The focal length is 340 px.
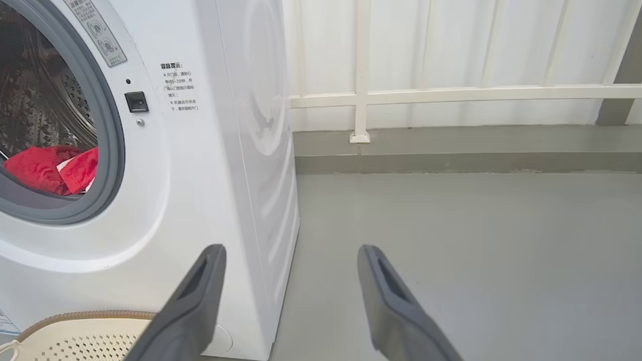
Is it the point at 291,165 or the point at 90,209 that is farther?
the point at 291,165

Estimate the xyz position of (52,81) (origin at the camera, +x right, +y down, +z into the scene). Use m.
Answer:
(-0.543, -0.203, 0.613)

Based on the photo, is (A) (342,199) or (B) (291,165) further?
(A) (342,199)

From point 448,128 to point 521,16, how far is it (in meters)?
0.389

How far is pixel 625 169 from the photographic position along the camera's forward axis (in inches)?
42.29

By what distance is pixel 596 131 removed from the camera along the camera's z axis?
1.200 metres

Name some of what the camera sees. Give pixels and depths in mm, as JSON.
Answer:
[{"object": "steel drum", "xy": [9, 74], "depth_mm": 538}, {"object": "low grey kerb", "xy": [498, 161], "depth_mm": 1099}, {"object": "white railing", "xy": [492, 92], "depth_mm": 1103}]

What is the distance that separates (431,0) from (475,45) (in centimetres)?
19.9

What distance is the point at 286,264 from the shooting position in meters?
0.674

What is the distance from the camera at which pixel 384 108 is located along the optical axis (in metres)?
1.248

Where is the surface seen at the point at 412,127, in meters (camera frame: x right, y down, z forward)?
(0.328, -0.191, 1.281)

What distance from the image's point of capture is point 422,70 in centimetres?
110.4

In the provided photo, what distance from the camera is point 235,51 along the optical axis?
36.5 centimetres

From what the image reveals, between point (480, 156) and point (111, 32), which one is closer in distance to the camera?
point (111, 32)

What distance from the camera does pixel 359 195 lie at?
40.59 inches

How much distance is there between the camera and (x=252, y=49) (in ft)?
1.390

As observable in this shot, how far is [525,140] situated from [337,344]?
95.3 centimetres

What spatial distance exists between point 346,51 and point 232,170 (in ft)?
2.753
